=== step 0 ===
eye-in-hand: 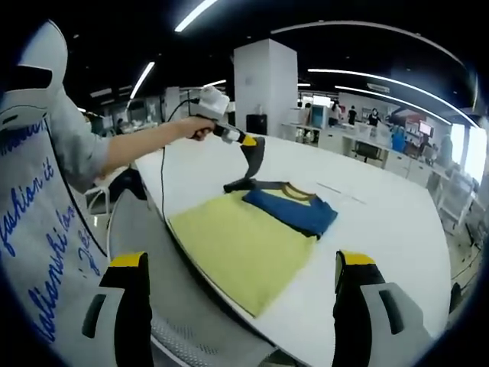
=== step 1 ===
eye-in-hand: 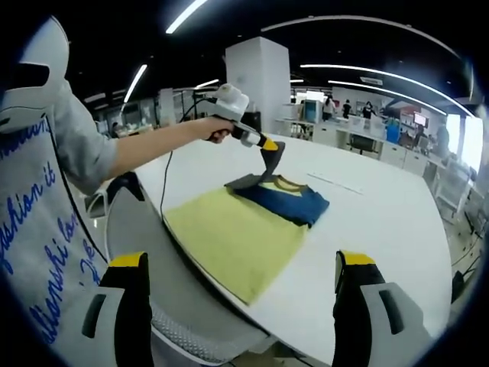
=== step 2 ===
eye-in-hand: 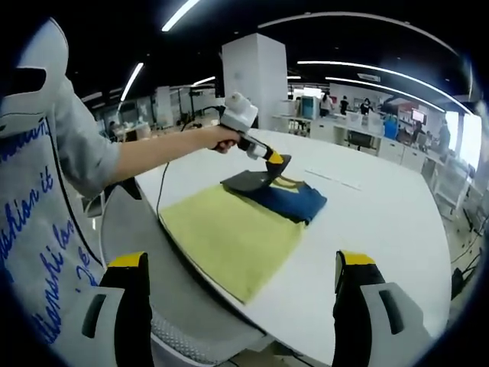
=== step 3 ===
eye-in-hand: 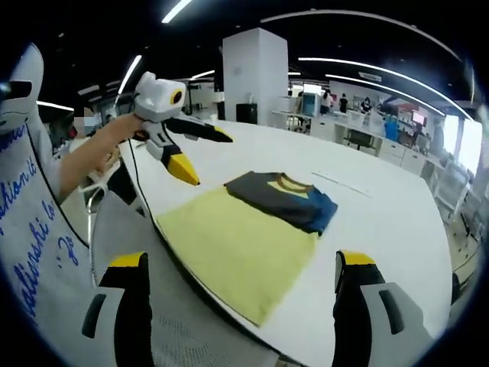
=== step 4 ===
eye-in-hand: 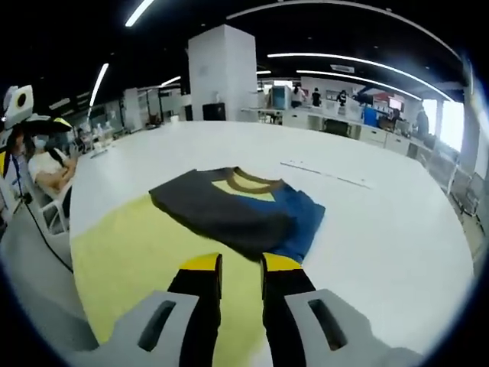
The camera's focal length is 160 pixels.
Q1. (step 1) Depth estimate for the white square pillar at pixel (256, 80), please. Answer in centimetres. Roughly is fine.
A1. Maybe 268 centimeters.

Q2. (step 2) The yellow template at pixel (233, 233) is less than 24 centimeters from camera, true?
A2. no

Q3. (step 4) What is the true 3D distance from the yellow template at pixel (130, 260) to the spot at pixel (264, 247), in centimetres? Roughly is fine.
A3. My estimate is 20 centimeters.

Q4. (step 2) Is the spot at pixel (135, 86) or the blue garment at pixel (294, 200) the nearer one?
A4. The blue garment at pixel (294, 200) is nearer the lens.

